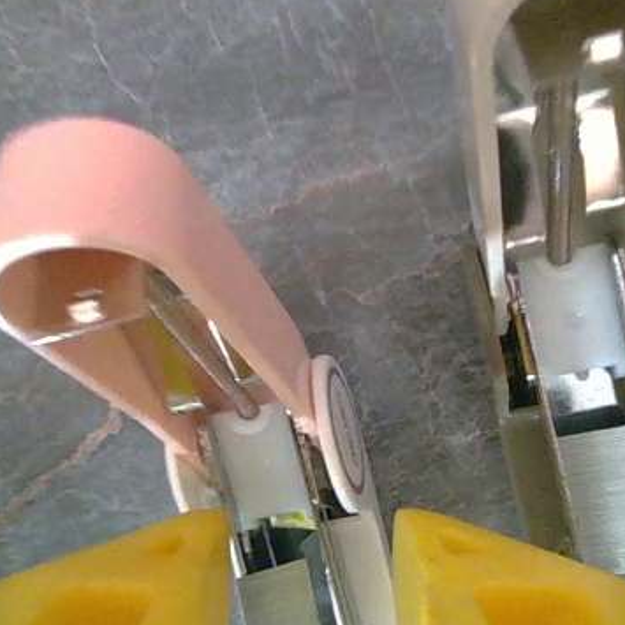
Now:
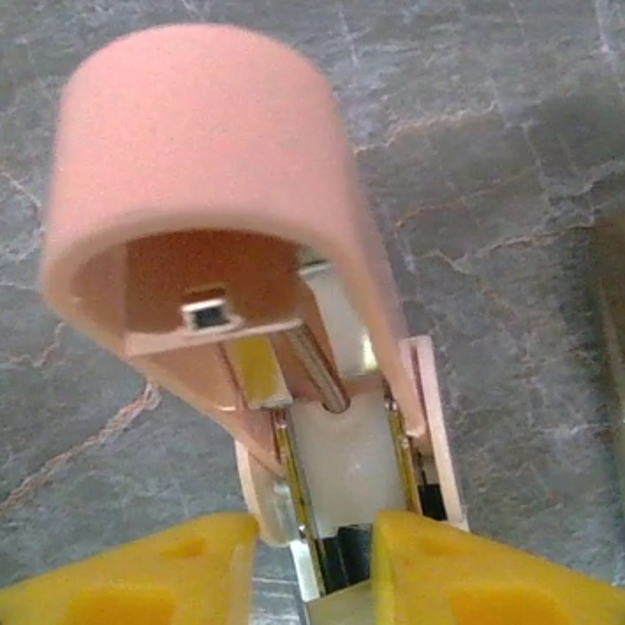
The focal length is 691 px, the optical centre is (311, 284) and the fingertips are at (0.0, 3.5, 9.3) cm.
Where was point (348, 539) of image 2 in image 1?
[270, 530]
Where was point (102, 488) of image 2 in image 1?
[75, 505]
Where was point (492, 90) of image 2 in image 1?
[381, 152]
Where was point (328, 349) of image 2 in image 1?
[226, 361]
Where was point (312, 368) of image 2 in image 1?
[217, 378]
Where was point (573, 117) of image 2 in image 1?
[448, 169]
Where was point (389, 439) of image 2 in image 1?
[292, 440]
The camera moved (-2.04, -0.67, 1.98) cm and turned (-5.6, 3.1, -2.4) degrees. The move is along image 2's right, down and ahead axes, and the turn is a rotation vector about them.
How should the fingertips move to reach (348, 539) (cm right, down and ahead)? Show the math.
Match in image 1: (270, 530)
Lens distortion: small
With the camera's turn undone = (270, 530) rotated by (5.6, -3.1, 2.4) degrees = (225, 455)
Disparity in x = 225 − 348 = -123 px
Pixels from centre = 225 − 311 = -86 px
Depth = (focal length × move right − pixels from centre × move ahead) ÷ disparity = (691 × (-2.04) − (-86) × 1.98) ÷ (-123) = (-1409.64 − (-170.28)) ÷ (-123) = -1239.36 ÷ (-123) = 10.1 cm
Right of the camera = (x − centre x) × depth ÷ focal length = (348 − 311) × 10.1 ÷ 691 = 0.5 cm
Down from the camera = (y − centre y) × depth ÷ focal length = (539 − 284) × 10.1 ÷ 691 = 3.7 cm
From the fingertips = (right, down, depth) − fingertips = (0.5, 3.7, 10.1) − (0.0, 3.5, 9.3) = (0.5, 0.2, 0.8) cm
Between the fingers? maybe
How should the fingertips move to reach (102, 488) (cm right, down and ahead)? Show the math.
Match in image 1: (75, 505)
Lens distortion: small
With the camera's turn undone = (75, 505) rotated by (5.6, -3.1, 2.4) degrees = (31, 426)
Disparity in x = 31 − 102 = -71 px
Pixels from centre = 31 − 311 = -280 px
Depth = (focal length × move right − pixels from centre × move ahead) ÷ disparity = (691 × (-2.04) − (-280) × 1.98) ÷ (-71) = (-1409.64 − (-554.4)) ÷ (-71) = -855.24 ÷ (-71) = 12.0 cm
Right of the camera = (x − centre x) × depth ÷ focal length = (102 − 311) × 12.0 ÷ 691 = -3.6 cm
Down from the camera = (y − centre y) × depth ÷ focal length = (488 − 284) × 12.0 ÷ 691 = 3.5 cm
From the fingertips = (right, down, depth) − fingertips = (-3.6, 3.5, 12.0) − (0.0, 3.5, 9.3) = (-3.6, 0.0, 2.7) cm
Between the fingers? no
